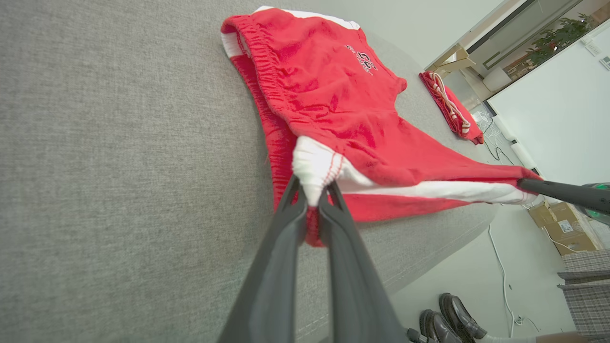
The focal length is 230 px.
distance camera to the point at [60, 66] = 12 cm
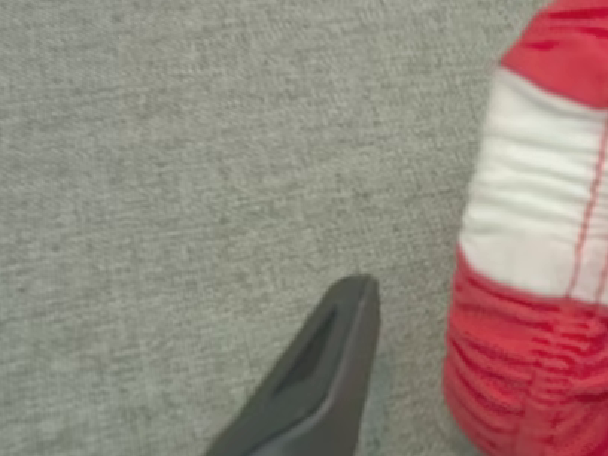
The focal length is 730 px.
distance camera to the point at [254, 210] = 13 cm
